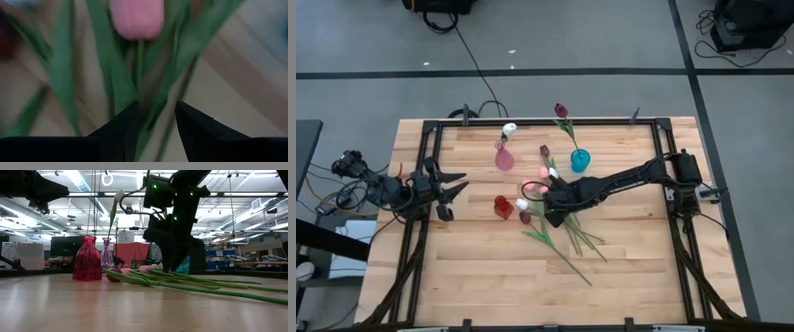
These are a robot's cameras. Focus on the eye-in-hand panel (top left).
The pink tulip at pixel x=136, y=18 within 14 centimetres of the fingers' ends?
Yes.

